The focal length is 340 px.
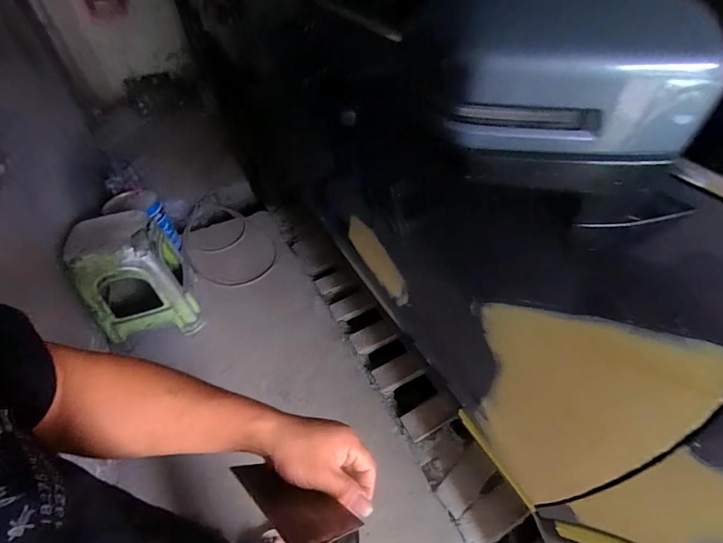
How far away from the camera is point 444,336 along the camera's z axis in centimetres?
136.7

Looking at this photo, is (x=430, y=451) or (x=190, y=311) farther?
(x=190, y=311)

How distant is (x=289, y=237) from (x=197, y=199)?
0.849m

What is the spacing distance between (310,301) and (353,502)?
1.503 meters

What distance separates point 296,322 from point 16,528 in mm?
1531

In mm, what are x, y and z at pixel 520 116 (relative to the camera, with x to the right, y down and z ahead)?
(131, -127, 277)

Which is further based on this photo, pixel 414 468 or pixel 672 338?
pixel 414 468

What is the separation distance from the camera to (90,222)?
4.470 ft

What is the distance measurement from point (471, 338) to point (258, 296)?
1.083 m

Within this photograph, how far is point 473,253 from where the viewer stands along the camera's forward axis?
1431 millimetres

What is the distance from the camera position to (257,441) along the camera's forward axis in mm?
330

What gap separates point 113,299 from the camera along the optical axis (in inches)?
65.90

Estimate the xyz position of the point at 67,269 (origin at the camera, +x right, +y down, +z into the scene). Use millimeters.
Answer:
(-1105, -5, 1299)

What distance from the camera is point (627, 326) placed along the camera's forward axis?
39.7cm

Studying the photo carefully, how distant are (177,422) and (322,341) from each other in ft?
4.280

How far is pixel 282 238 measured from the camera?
216.5cm

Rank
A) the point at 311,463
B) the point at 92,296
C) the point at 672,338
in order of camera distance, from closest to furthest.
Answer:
the point at 311,463, the point at 672,338, the point at 92,296

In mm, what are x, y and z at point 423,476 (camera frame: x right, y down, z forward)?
(220, 726, 1199)

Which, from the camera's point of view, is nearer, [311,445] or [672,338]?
[311,445]

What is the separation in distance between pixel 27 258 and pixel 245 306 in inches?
32.09

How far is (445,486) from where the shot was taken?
121.7 cm

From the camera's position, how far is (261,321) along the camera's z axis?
5.592 ft

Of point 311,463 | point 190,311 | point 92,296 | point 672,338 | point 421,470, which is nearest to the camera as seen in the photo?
point 311,463
